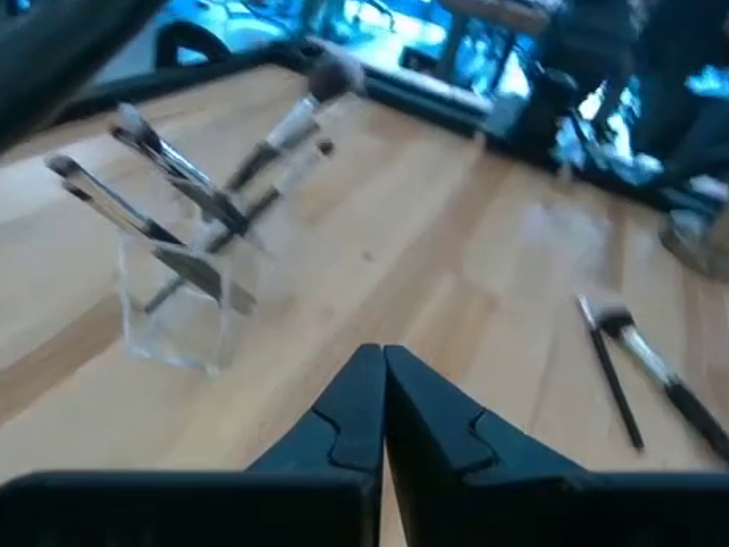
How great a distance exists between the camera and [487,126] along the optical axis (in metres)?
0.632

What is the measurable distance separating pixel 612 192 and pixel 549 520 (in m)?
0.634

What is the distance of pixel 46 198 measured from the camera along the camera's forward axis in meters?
0.361

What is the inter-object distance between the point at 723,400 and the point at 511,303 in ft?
0.498

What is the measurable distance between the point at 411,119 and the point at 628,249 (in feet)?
0.976

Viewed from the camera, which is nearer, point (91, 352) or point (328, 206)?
point (91, 352)

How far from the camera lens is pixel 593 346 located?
0.372 meters

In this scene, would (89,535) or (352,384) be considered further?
(352,384)

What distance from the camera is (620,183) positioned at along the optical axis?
598 mm

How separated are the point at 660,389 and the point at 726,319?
0.472ft

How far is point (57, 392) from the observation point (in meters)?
0.247

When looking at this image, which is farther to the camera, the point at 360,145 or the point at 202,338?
the point at 360,145

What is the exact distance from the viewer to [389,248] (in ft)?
1.358

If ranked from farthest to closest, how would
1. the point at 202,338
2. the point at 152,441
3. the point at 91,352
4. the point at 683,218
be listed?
the point at 683,218
the point at 202,338
the point at 91,352
the point at 152,441

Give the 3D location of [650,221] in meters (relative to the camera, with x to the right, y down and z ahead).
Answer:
(0.305, -0.056, 0.563)

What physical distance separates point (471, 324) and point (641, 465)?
0.128 metres

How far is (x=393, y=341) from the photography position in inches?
12.96

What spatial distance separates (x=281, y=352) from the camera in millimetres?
300

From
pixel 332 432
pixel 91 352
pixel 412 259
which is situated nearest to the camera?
pixel 332 432

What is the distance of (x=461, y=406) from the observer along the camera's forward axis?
0.077 meters

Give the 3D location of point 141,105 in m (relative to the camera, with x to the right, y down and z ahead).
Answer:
(-0.225, -0.170, 0.509)

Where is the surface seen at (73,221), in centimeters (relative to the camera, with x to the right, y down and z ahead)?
(-20.3, -3.7, 34.8)

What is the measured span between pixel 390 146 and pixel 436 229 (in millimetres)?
162
